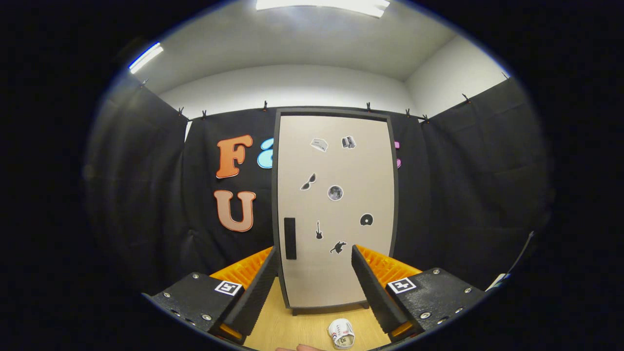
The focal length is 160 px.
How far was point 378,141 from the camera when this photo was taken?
44.3cm

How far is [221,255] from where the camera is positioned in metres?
0.832

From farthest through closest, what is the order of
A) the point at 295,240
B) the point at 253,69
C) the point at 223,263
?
the point at 253,69 → the point at 223,263 → the point at 295,240

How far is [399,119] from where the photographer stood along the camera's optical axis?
108.7 centimetres

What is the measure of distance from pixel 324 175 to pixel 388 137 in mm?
245

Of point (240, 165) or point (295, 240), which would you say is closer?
point (295, 240)

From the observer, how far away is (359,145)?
44.2 cm

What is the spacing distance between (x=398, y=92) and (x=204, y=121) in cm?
207.3

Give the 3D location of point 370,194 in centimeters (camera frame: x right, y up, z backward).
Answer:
(15.5, -4.0, -43.6)

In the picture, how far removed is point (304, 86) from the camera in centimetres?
128.4

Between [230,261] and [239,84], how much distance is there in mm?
1750

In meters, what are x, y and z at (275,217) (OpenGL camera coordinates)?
(-0.118, -0.117, -0.436)

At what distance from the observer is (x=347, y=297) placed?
1.450 ft

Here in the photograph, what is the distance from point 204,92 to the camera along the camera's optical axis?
1.071 metres

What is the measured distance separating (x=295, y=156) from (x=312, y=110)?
0.170 meters

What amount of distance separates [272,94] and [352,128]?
1.167 m

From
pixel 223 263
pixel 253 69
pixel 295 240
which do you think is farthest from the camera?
pixel 253 69

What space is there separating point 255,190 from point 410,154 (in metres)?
1.117

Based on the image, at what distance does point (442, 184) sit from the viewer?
0.915 meters

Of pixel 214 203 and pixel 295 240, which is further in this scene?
pixel 214 203

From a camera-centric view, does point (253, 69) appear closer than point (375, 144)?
No

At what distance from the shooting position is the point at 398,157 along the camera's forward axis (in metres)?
1.040

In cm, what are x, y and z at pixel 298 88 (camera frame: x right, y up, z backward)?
(-17.4, 100.9, -126.5)
